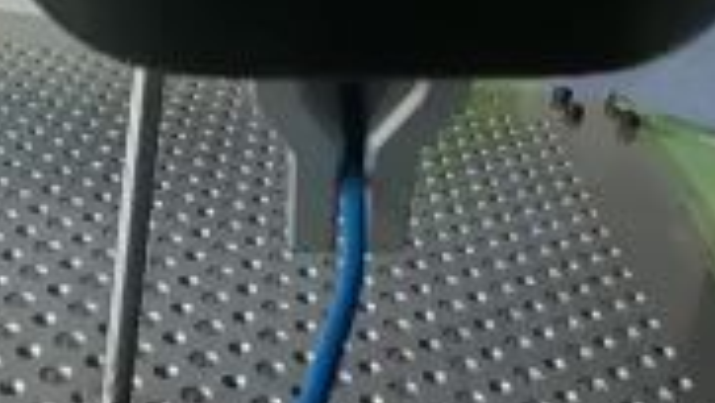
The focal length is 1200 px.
Operator: Can you tell how far the spot at (x=693, y=69) is from the camera?
(A) 33.3 in
(B) 17.9 in
Robot: (A) 33.3 in
Operator: The spot at (x=602, y=381) — depth?
(A) 27.2 in
(B) 15.1 in
(C) 8.4 in
Robot: (B) 15.1 in
Operator: The spot at (x=21, y=369) closer than the spot at (x=705, y=365)?
(A) Yes
(B) No
Robot: (A) Yes
Operator: Distance, the spot at (x=80, y=183) to the spot at (x=693, y=69)?
(A) 20.4 in
(B) 11.4 in
Robot: (A) 20.4 in
Operator: Tell me the distance between the spot at (x=602, y=381) and the spot at (x=21, y=369).
(A) 3.4 in
(B) 1.7 in
(C) 7.0 in
Robot: (C) 7.0 in
Operator: Distance of the spot at (x=53, y=140) relative to the spot at (x=705, y=365)?
(A) 10.7 in
(B) 20.9 in
(C) 41.1 in
Robot: (A) 10.7 in
Operator: How far back from the lens is the spot at (x=53, y=140)?
(A) 19.7 in
(B) 40.7 in
Robot: (A) 19.7 in
Operator: Which sits closer to the camera, the spot at (x=80, y=183) or the spot at (x=45, y=325), in this frame?
(A) the spot at (x=45, y=325)
(B) the spot at (x=80, y=183)
Robot: (A) the spot at (x=45, y=325)
